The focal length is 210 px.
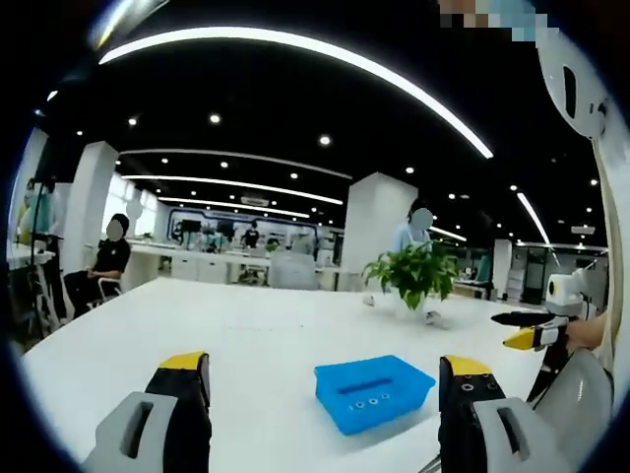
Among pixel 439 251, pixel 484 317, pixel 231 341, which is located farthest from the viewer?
pixel 484 317

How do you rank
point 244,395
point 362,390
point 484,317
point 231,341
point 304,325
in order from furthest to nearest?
point 484,317 → point 304,325 → point 231,341 → point 362,390 → point 244,395

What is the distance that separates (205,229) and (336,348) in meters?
5.172

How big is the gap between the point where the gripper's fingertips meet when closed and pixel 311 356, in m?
0.358

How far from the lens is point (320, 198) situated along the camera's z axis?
15.878 ft

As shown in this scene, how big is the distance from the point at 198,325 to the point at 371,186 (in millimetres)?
3282

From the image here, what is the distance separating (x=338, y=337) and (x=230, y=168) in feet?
14.494

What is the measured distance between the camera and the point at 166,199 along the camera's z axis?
4.277m

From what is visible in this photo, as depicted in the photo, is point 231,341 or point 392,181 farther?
point 392,181

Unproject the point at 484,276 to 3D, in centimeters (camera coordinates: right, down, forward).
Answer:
(138.4, 16.8, 143.7)

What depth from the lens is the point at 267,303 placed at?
82.0cm

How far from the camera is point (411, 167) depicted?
3016mm

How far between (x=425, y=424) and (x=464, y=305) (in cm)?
119.7

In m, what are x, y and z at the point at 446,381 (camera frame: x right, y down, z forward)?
(0.059, 0.061, 0.076)

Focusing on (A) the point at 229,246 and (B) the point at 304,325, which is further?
(A) the point at 229,246

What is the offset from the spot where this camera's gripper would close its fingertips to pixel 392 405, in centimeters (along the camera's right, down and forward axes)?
(8.5, 14.2, 10.4)

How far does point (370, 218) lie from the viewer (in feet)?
10.362

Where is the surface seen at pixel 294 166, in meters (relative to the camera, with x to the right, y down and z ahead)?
(-0.606, -1.726, 3.649)

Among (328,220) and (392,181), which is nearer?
(392,181)

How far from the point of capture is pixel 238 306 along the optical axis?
2.296 ft

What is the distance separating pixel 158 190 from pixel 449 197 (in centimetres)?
720.7

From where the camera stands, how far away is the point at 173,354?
297mm

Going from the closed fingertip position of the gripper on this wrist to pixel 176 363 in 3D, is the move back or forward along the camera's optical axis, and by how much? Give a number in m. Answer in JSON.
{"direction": "back", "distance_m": 0.042}

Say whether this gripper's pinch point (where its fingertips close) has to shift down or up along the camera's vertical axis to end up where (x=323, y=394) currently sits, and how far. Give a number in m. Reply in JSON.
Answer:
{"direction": "down", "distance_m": 0.140}

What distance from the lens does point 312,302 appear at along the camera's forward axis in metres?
0.954

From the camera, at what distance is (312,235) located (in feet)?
16.111

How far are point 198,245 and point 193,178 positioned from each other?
5.376 feet
